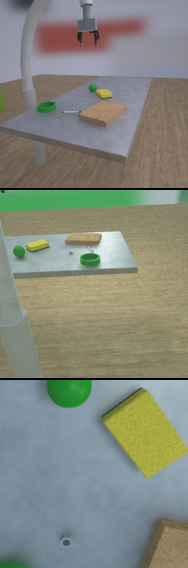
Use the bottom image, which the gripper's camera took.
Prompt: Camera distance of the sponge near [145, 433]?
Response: 0.375m

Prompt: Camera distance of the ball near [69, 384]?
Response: 0.310m

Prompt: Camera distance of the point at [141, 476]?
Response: 0.436m

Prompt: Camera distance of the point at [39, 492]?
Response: 0.430m

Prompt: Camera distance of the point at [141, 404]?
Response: 0.357m

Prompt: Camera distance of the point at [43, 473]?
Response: 0.417m

